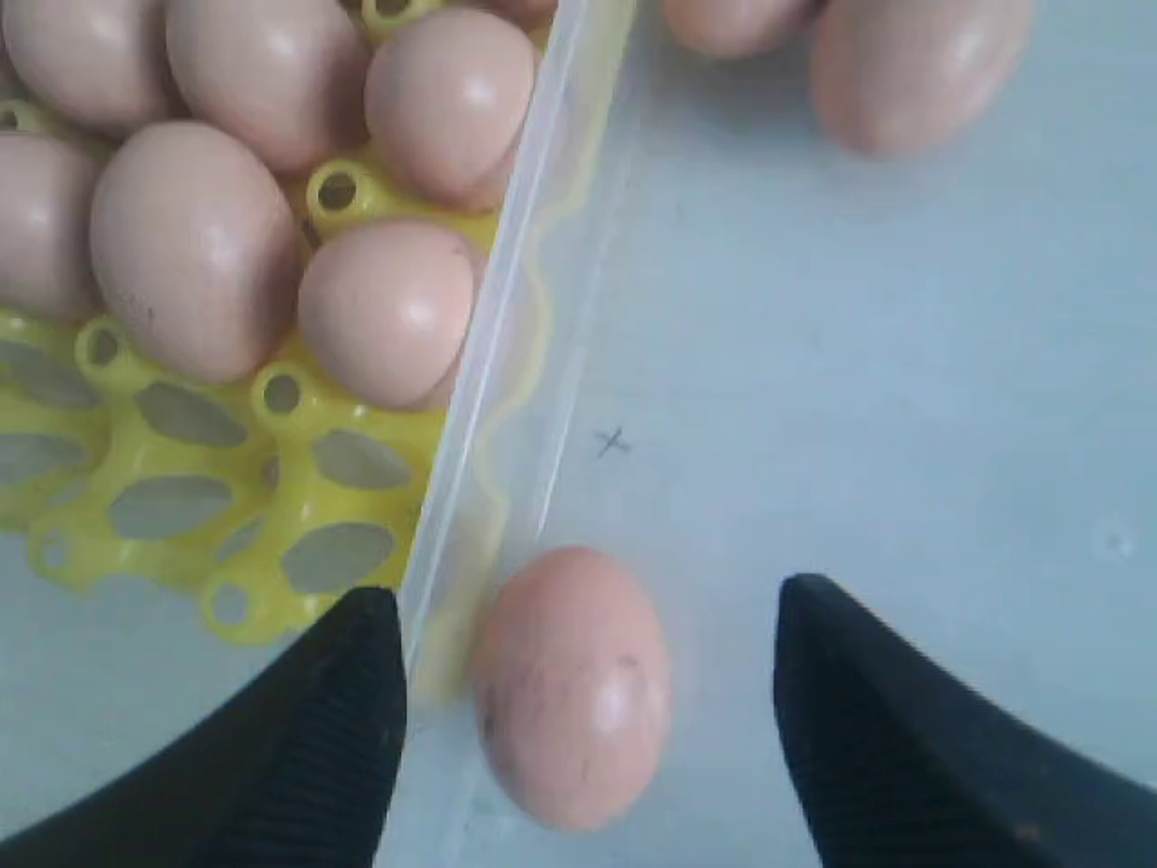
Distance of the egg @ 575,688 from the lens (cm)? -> 17.7
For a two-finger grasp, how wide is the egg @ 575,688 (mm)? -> 40
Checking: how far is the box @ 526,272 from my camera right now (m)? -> 0.193
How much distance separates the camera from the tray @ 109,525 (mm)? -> 211
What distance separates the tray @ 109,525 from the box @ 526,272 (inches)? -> 4.6
